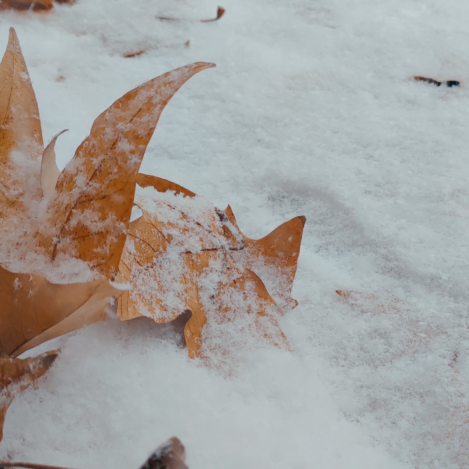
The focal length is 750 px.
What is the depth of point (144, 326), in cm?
33.3
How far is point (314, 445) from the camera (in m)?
0.315
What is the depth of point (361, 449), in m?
0.324
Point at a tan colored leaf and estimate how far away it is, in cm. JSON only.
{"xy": [108, 176], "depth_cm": 30.5}
